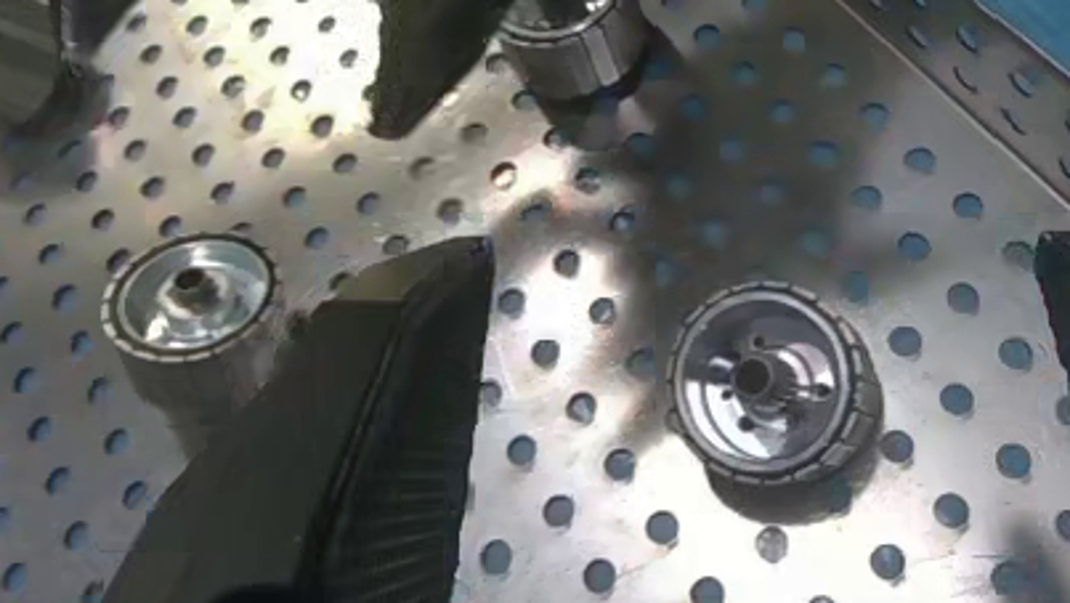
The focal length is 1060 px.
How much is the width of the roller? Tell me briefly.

Width-wise, the roller comes in at 3.8 cm.

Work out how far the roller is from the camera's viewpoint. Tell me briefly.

The range from the camera to the roller is 20.2 cm.

